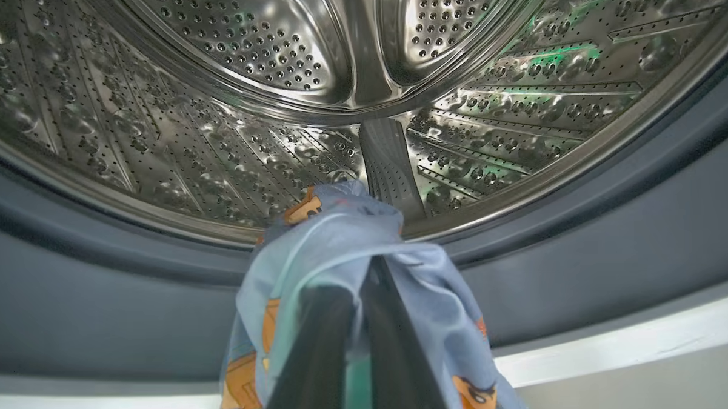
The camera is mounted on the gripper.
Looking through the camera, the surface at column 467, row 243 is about 205 millimeters away.
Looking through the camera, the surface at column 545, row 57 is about 278 millimeters away.
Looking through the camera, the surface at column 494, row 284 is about 183 millimeters away.
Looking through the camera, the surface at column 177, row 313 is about 156 millimeters away.
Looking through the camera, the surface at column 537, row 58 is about 284 millimeters away.
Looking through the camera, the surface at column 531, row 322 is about 163 millimeters away.
